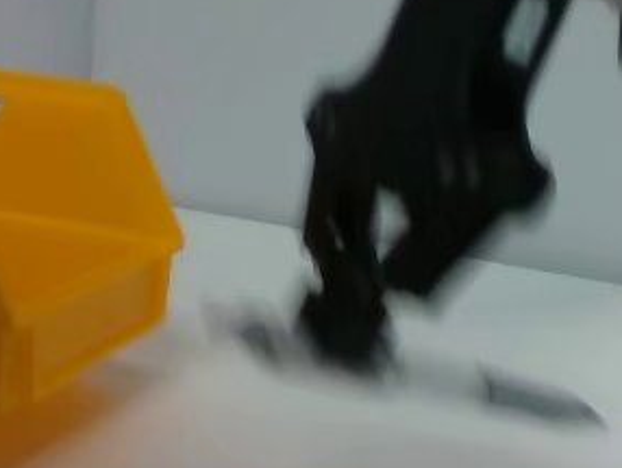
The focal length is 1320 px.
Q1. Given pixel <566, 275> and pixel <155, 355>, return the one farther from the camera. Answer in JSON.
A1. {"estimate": "pixel <566, 275>"}

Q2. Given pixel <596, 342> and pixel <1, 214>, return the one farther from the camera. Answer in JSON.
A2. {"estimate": "pixel <596, 342>"}

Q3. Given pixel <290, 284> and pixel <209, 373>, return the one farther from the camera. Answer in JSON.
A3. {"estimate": "pixel <290, 284>"}

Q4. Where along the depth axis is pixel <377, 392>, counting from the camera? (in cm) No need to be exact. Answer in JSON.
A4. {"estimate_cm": 58}

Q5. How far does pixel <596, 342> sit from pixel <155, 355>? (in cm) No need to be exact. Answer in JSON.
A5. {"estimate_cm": 23}

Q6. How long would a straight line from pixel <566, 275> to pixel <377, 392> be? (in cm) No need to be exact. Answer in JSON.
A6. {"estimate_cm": 30}

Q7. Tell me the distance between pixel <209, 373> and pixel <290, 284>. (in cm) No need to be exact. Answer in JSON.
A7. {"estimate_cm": 16}

